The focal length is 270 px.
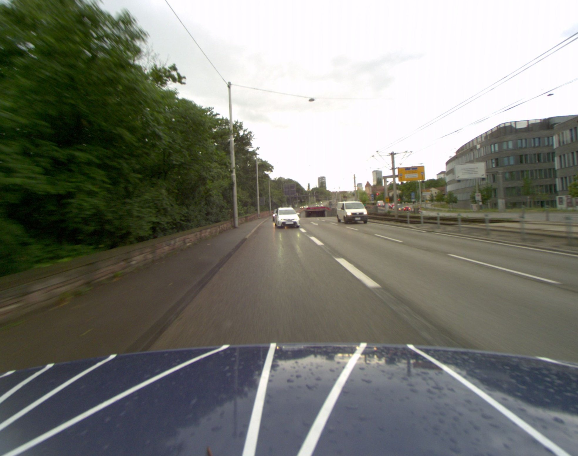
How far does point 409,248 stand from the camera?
35.4 ft

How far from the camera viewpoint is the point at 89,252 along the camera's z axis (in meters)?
6.82

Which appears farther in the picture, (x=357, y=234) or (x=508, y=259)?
(x=357, y=234)

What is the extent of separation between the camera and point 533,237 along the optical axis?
11773 mm

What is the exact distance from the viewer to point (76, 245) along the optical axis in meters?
6.21

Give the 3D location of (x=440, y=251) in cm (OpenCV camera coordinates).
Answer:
(532, 81, 986)

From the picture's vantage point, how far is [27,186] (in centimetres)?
430

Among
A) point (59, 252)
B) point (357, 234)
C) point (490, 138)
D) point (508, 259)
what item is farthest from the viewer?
point (490, 138)

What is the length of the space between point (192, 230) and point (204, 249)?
3.01m

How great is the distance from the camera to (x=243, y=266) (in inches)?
307

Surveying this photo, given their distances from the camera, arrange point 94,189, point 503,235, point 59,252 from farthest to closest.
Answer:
point 503,235
point 94,189
point 59,252

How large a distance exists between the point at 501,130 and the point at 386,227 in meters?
70.6

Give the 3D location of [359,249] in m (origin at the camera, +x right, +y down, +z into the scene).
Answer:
(2.73, 0.80, 10.73)

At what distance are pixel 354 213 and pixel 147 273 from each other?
63.9ft

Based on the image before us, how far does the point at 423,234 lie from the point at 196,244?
1221 cm

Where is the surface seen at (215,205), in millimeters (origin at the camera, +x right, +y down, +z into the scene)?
(-5148, -1584, 18037)

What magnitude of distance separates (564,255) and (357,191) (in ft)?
151

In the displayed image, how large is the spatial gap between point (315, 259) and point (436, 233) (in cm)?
949

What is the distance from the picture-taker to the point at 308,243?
12.7m

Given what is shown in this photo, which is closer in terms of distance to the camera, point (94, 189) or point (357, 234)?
point (94, 189)

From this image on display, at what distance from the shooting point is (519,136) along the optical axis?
63757mm

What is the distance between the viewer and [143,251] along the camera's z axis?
7067 mm

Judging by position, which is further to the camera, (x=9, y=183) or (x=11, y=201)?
(x=11, y=201)
